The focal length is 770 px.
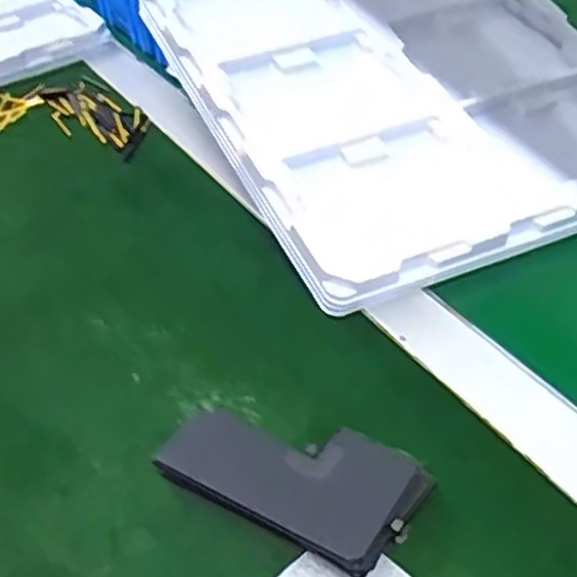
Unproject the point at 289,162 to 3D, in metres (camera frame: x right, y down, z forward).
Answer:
(-0.001, -0.079, 0.505)

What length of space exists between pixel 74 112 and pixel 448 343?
381mm

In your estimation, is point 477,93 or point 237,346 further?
point 477,93

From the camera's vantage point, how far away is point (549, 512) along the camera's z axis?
352 mm

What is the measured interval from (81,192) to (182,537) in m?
0.296

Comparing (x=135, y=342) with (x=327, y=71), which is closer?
(x=135, y=342)

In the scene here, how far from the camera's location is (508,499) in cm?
35.7

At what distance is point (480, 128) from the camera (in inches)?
21.30

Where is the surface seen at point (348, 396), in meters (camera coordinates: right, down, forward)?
(0.031, 0.058, 0.409)

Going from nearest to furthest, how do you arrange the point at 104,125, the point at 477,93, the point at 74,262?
the point at 74,262 → the point at 477,93 → the point at 104,125

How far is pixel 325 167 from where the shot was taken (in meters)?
0.507

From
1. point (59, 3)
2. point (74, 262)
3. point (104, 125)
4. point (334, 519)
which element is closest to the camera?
point (334, 519)

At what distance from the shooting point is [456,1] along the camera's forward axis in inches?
24.75

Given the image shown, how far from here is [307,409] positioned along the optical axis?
0.405 metres

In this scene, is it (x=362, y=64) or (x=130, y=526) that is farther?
(x=362, y=64)

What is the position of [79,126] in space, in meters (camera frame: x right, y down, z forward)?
(-0.170, -0.130, 0.631)

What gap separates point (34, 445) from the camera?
1.271ft

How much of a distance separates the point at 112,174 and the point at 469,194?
0.258 metres

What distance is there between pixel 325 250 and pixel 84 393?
0.161 metres

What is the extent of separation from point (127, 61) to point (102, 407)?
0.433m

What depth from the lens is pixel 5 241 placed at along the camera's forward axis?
521mm

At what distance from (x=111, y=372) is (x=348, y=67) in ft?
0.939

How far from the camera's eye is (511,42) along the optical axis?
60.3 centimetres
